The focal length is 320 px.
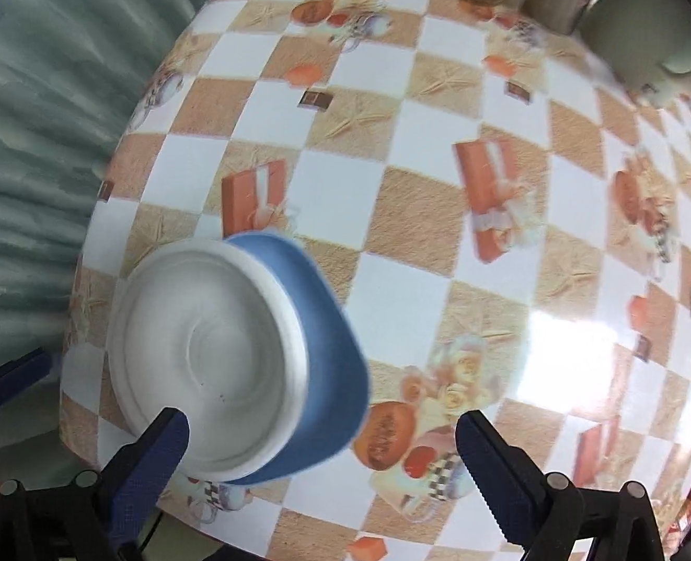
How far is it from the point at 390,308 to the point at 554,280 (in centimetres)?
12.1

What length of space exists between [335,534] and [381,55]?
37.6cm

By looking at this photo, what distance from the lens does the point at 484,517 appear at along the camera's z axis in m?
0.173

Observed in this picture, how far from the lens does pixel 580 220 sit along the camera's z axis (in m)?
0.196

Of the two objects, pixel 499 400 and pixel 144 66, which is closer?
pixel 499 400

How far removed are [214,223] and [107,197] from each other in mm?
126

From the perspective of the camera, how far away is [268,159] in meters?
0.218

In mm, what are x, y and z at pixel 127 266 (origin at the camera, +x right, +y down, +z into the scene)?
(-175, -16, 218)

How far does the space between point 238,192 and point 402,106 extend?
13.7cm

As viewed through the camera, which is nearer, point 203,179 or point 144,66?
point 203,179

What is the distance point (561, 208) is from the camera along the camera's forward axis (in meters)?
0.198

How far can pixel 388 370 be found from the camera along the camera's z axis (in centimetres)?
19.3

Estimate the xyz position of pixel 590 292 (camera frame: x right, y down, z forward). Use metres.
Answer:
(0.182, 0.002, 0.189)

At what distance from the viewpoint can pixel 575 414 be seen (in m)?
0.178

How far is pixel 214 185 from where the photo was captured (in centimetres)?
21.9

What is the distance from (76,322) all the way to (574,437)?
42.7 cm

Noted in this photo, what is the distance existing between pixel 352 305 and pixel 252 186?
0.109m

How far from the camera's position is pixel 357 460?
0.186 metres

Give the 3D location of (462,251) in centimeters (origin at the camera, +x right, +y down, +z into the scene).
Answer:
(7.6, -2.0, 20.0)

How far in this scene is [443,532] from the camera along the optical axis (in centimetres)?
17.3
